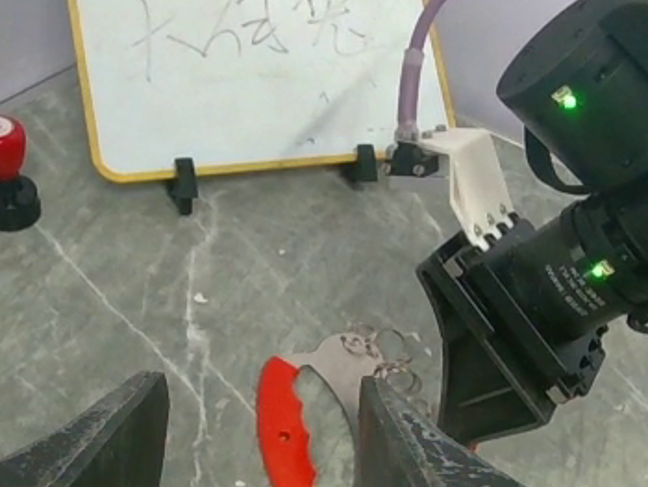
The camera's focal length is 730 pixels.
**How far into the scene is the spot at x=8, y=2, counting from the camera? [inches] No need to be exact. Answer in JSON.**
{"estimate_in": 24}

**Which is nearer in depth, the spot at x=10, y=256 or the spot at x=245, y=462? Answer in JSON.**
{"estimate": "spot at x=245, y=462"}

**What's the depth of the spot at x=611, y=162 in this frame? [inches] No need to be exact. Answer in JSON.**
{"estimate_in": 12}

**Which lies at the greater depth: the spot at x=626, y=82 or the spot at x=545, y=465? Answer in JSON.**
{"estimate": "spot at x=545, y=465"}

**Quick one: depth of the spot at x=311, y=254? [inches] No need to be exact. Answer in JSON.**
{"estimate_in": 21}

